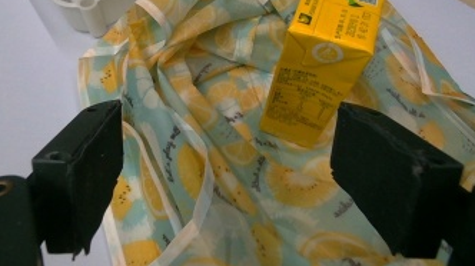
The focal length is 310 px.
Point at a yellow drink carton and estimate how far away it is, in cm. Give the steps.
Position in the image: (331, 35)
Endpoints: (285, 41), (363, 65)
Size in pixels = sqrt((363 - 285)^2 + (65 - 41)^2) = 82 px
Physical size ≈ 3.8 cm
Distance from the camera = focal length * physical size / size in pixels = 310 * 3.8 / 82 = 14.4 cm
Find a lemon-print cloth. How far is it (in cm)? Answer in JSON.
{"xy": [229, 199], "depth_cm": 16.5}
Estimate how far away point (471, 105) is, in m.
0.216
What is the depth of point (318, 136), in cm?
21.0
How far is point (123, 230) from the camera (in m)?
0.195
